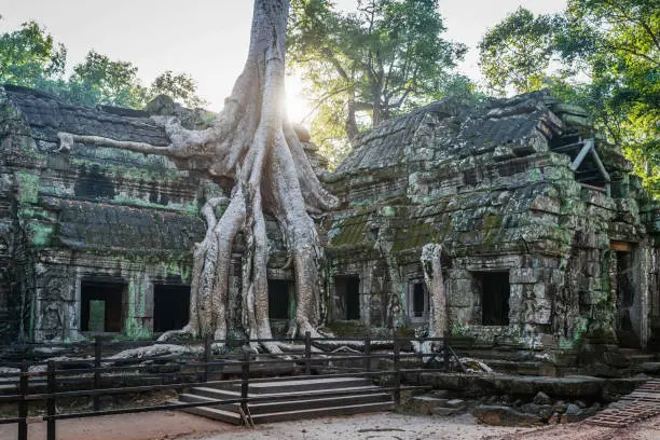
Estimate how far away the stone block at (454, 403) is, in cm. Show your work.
Edges: (445, 403), (465, 403)
True size ≈ 24.4 cm
Size in the image = 465 − 445 = 20 px
Focal length ≈ 690 px
Depth = focal length × true size / size in the image = 690 × 24.4 / 20 = 841.8 cm
